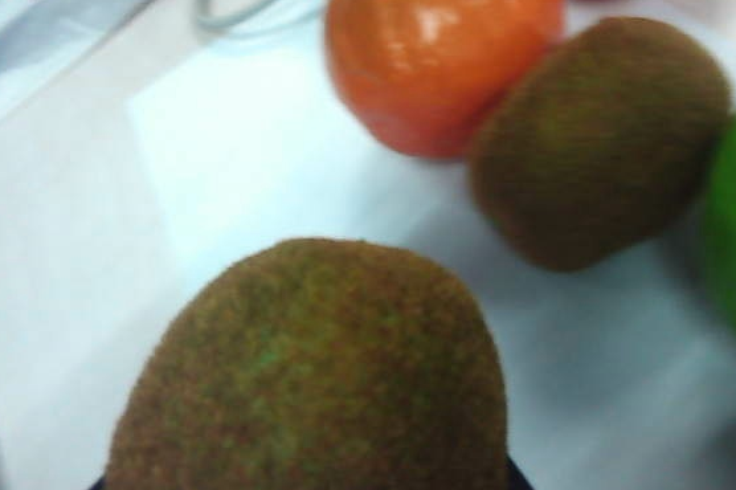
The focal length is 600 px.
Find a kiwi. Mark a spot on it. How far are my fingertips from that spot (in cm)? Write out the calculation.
Where the fingertips would meet: at (318, 447), depth ≈ 9.6 cm
Kiwi: at (588, 160), depth ≈ 14.5 cm
Ahead = object depth − fingertip depth = 14.5 − 9.6 = 4.9 cm
Right of the fingertips ≈ 6.0 cm
Down from the fingertips ≈ -5.0 cm
Distance = √(ahead² + right² + down²) = √(4.9² + 6.0² + (-5.0)²) = 9.2 cm
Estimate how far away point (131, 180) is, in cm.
29.0
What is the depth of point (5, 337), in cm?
26.8
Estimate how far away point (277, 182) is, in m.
0.25
